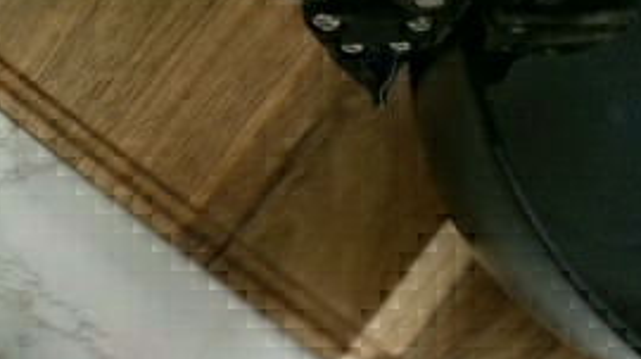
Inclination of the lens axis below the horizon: 75 deg
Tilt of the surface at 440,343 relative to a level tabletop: 2 deg
